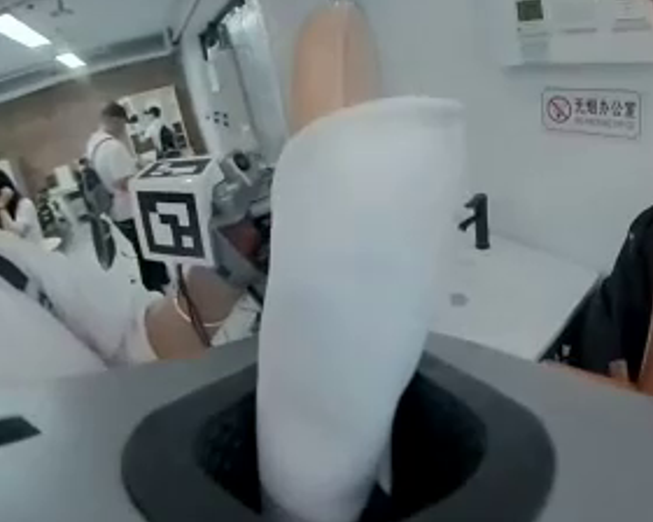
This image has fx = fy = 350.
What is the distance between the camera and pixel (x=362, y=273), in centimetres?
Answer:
Its depth is about 7.1 cm.
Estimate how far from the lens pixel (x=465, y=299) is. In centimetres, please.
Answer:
Around 89.8 cm.
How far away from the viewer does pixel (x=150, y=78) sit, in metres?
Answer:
Roughly 4.019 m from the viewpoint.
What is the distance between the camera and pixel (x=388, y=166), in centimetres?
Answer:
About 6.5 cm from the camera.
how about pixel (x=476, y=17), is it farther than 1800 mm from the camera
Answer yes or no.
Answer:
no
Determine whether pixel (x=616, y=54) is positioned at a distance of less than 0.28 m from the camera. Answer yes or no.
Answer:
no
